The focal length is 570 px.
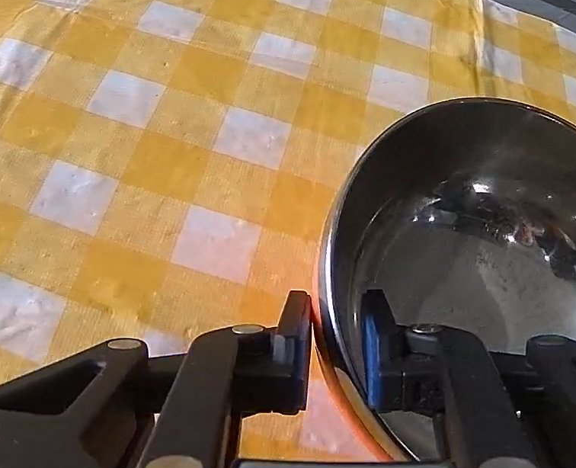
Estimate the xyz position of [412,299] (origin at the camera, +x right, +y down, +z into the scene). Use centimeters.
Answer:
(3.9, 2.1, 17.5)

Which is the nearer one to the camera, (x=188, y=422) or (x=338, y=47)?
(x=188, y=422)

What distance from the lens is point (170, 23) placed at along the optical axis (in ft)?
0.883

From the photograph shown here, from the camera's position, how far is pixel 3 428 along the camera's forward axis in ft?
0.222

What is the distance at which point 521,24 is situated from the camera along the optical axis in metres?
0.332

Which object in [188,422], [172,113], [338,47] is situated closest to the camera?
[188,422]

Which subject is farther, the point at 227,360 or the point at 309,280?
the point at 309,280

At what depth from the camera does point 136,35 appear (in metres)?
0.262

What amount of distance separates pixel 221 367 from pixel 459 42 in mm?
277

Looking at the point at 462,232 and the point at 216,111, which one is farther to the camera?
the point at 216,111

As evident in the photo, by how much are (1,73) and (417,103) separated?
0.205 m

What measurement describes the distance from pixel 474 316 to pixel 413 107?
0.131 m

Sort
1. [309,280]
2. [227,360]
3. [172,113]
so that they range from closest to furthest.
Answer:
1. [227,360]
2. [309,280]
3. [172,113]

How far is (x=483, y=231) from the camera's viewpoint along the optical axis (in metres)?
0.189

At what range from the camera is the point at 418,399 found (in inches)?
4.00

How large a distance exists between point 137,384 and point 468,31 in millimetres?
300

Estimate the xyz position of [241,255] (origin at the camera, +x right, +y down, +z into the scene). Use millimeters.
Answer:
(-18, 8, 220)

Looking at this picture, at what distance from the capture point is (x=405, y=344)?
0.111 m

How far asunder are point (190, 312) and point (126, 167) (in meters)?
0.067

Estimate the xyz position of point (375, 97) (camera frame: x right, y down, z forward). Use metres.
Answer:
(0.043, -0.067, 0.272)

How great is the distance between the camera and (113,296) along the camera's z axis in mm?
201

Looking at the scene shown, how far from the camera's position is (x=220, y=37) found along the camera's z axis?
0.271 m

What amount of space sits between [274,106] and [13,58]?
0.427 feet
